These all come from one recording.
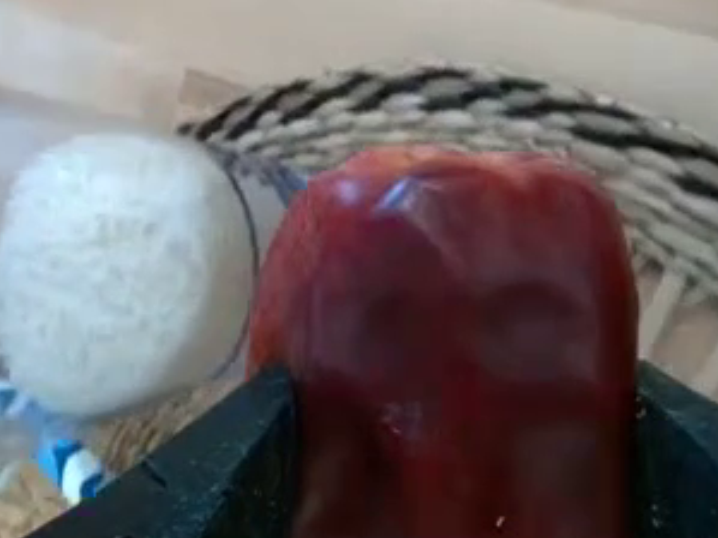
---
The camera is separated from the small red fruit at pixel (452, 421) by 9.0 cm.
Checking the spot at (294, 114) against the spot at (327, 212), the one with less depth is the spot at (327, 212).
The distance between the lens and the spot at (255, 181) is 20.2 cm.
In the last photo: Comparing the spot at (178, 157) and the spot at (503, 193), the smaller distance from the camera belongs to the spot at (503, 193).
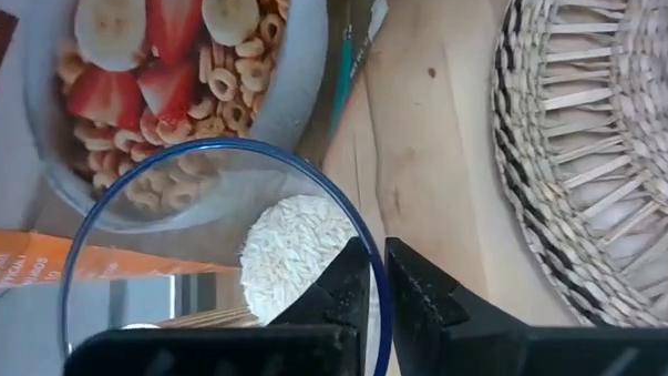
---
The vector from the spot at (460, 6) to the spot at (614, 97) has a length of 11.0 cm.
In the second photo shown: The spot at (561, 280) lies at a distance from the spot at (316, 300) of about 17.2 cm.
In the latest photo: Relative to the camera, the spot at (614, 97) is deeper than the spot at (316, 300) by 12.8 cm.
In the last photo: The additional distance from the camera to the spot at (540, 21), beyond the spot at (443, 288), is 14.2 cm.
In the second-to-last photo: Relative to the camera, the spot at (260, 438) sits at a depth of 8.2 cm.
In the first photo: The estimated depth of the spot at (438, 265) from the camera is 9.2 cm.
